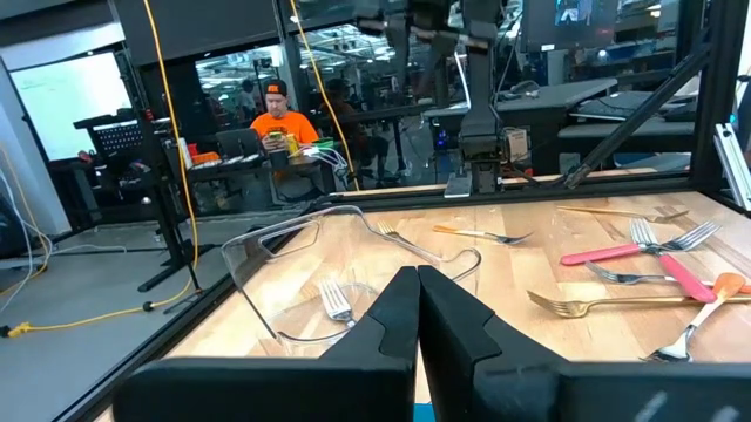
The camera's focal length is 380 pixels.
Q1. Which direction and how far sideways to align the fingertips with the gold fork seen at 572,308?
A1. Right 186 millimetres

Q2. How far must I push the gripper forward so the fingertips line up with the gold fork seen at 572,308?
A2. 235 millimetres

